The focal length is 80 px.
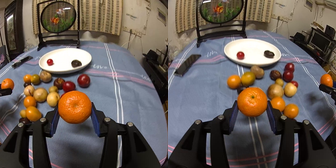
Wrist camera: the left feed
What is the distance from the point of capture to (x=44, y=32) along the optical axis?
39.27 inches

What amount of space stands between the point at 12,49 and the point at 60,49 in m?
1.690

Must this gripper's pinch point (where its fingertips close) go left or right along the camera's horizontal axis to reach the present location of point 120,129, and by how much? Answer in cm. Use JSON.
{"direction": "right", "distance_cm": 5.1}

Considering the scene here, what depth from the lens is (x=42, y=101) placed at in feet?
0.637

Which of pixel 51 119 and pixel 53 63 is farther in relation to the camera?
pixel 53 63

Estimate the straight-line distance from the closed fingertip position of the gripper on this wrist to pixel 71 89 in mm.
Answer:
97

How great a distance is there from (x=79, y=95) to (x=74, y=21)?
593 millimetres

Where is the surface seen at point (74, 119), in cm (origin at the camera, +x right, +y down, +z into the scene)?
(-1.1, 4.1, 8.6)

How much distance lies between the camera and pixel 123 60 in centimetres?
41.8

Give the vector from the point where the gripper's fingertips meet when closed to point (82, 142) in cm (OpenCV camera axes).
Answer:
(1.4, 8.6, 0.8)

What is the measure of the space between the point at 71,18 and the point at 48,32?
926mm

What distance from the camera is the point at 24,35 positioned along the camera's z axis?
1.093 metres

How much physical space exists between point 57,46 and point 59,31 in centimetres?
13.2

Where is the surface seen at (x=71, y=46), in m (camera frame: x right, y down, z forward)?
(-0.092, -0.300, 0.584)

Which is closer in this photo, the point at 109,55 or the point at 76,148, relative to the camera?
the point at 76,148

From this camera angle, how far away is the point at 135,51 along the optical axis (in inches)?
40.53

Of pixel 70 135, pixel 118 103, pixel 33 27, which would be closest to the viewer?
pixel 70 135

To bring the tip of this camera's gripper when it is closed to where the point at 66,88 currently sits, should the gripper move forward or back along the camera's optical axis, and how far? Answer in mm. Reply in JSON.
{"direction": "forward", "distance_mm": 90}

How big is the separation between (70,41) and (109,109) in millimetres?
572

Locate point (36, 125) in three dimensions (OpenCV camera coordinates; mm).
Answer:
(-43, 39, 58)

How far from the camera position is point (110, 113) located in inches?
7.52

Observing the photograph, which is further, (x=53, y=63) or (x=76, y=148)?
(x=53, y=63)

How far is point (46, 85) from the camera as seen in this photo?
258 mm

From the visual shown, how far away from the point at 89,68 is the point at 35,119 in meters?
0.281

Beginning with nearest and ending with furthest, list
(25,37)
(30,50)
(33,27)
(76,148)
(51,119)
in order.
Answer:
(51,119), (76,148), (30,50), (33,27), (25,37)

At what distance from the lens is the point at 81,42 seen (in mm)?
656

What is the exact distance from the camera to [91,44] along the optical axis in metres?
0.606
